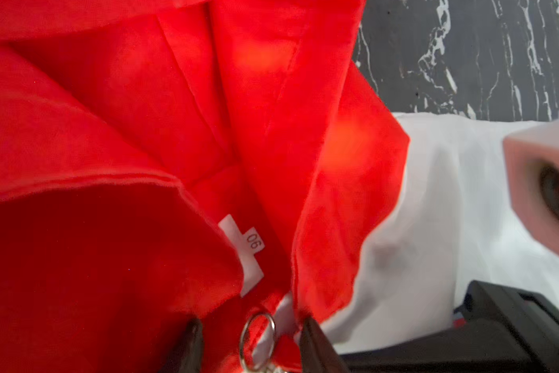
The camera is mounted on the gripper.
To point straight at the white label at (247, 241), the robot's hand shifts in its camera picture up.
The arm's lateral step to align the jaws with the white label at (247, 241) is 0.1 in left.
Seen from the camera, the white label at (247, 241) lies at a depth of 3.9 in.
